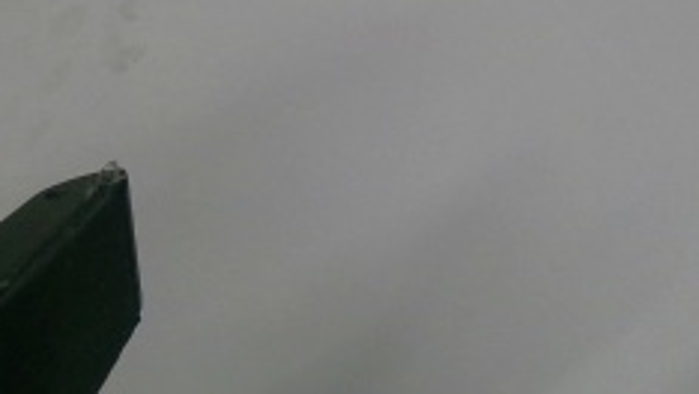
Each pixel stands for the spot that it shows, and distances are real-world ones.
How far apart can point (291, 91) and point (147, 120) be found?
0.146ft

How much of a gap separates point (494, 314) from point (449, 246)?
0.021 m

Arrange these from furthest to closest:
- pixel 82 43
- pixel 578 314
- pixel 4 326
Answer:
pixel 82 43 → pixel 578 314 → pixel 4 326

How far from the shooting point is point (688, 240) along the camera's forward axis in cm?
16.6

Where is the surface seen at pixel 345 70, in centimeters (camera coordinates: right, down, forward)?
(-0.1, -4.0, 20.2)

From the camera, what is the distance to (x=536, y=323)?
15.7 centimetres

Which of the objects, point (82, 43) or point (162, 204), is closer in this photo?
point (162, 204)

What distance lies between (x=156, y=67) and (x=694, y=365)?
0.173 metres

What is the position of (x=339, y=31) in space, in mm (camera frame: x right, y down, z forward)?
(-3, -55, 211)

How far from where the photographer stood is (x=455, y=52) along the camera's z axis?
0.203 metres

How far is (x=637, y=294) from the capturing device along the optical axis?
0.160m

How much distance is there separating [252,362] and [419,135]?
78mm

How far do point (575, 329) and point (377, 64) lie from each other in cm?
9.8

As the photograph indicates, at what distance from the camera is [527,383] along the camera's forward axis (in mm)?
150

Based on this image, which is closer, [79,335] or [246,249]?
[79,335]

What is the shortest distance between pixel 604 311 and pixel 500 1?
109 millimetres

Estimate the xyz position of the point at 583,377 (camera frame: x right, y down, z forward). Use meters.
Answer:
(0.054, 0.041, 0.150)

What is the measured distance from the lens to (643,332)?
0.508ft

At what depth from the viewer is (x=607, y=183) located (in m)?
0.176

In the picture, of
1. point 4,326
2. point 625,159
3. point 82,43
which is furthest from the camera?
point 82,43

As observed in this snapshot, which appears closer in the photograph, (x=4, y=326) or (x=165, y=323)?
(x=4, y=326)

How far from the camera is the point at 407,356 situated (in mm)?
156

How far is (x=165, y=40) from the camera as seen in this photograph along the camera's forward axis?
214 mm
